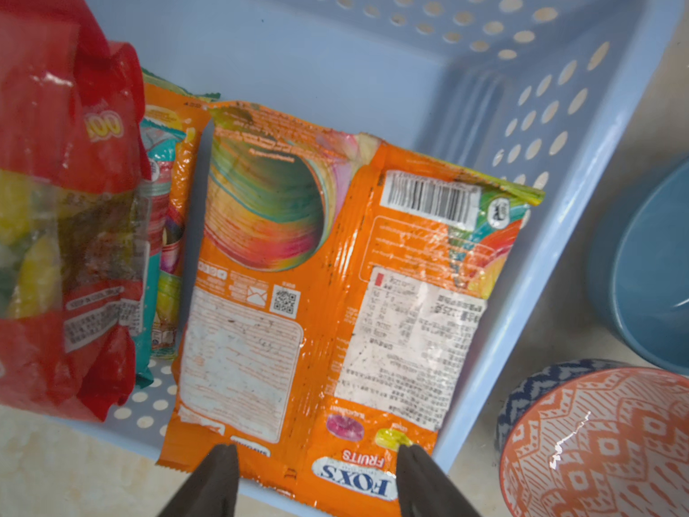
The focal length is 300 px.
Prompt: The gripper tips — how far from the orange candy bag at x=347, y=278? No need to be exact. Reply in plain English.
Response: The gap is 6 cm.

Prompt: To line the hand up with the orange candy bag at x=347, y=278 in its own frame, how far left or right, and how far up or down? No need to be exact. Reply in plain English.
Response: Move 2 cm right and 3 cm up.

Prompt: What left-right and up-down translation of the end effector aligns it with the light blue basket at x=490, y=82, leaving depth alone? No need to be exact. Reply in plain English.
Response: 10 cm right and 11 cm up.

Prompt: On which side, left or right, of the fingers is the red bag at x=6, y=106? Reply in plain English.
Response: Going by the photo, left.

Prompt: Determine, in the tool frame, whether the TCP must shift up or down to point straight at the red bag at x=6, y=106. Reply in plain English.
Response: Move up.

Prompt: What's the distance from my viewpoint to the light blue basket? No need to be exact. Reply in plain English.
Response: Somewhere near 17 cm.

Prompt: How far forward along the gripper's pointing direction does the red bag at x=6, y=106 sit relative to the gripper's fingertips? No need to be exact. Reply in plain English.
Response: It's 5 cm.

